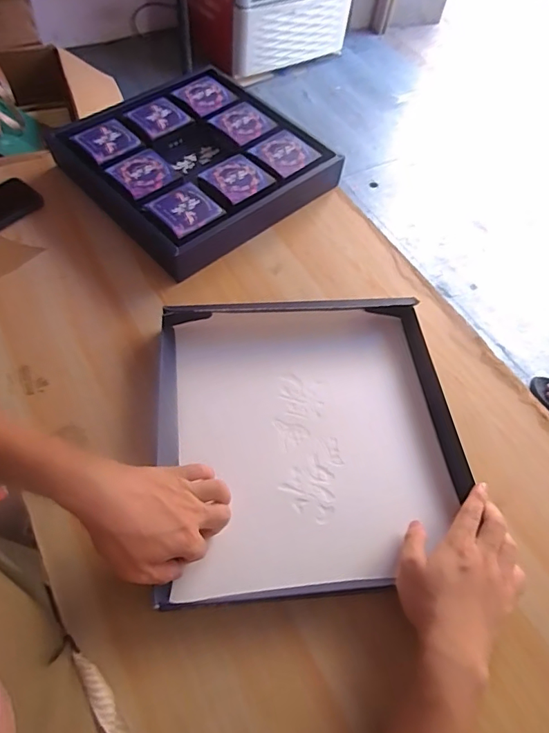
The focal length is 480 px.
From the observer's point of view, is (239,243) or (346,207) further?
(346,207)

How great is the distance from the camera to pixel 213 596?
46.7 centimetres

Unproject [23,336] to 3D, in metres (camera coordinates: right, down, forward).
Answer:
(-0.332, -0.040, 0.614)

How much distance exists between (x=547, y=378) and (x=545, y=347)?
7.78 inches

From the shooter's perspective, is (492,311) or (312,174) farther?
(492,311)

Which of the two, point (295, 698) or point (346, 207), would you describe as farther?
point (346, 207)

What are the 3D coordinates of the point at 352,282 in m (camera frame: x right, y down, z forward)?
(0.116, -0.126, 0.724)

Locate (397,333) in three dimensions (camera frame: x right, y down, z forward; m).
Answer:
(0.171, -0.047, 0.683)

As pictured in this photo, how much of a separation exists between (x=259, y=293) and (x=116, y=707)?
51.4 cm

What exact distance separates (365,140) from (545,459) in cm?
212.5

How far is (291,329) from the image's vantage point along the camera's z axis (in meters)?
0.659

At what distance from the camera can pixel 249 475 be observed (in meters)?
0.548

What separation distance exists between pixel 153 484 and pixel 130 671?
177mm

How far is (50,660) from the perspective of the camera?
38.6 centimetres

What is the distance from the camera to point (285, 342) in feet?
2.115

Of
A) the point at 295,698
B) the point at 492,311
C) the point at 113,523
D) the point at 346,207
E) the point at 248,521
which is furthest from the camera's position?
the point at 492,311

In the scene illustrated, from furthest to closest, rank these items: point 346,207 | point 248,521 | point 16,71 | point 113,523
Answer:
1. point 16,71
2. point 346,207
3. point 248,521
4. point 113,523

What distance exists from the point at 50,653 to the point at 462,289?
6.028 ft

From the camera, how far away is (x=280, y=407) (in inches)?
23.31

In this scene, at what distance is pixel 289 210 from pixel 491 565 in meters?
0.573

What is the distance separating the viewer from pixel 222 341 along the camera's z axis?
2.113 ft

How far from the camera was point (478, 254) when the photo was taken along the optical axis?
6.767 ft

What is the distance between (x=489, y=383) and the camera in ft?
2.106
